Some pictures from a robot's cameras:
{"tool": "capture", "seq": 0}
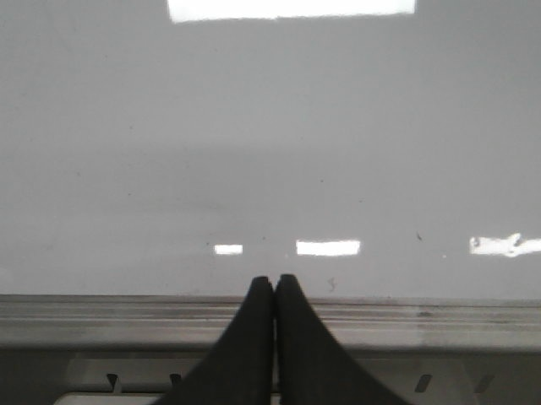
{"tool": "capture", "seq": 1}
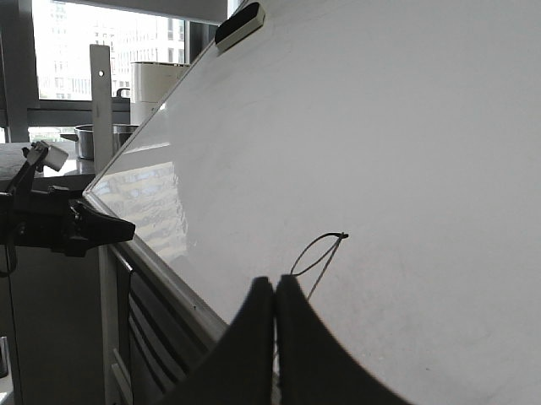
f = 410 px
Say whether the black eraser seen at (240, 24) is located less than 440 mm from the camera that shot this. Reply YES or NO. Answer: NO.
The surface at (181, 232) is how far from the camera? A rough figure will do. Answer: Its depth is about 550 mm.
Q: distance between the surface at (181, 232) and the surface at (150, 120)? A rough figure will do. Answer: It comes to 451 mm.
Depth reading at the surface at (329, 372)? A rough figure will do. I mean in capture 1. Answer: About 68 mm from the camera.
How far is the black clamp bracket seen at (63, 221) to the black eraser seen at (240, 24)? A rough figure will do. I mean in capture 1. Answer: Approximately 558 mm.
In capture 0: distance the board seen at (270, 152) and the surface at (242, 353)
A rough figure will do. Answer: Best guess: 109 mm.
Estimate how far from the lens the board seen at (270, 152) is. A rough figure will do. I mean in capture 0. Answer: Depth: 174 mm.
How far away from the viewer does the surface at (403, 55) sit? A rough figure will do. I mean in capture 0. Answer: Roughly 177 mm.
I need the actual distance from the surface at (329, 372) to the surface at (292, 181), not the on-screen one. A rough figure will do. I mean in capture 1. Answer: Around 400 mm.
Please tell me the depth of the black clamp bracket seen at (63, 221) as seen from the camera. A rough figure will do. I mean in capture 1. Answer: Close to 447 mm.
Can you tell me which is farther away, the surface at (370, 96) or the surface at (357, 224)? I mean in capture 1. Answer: The surface at (370, 96) is further.
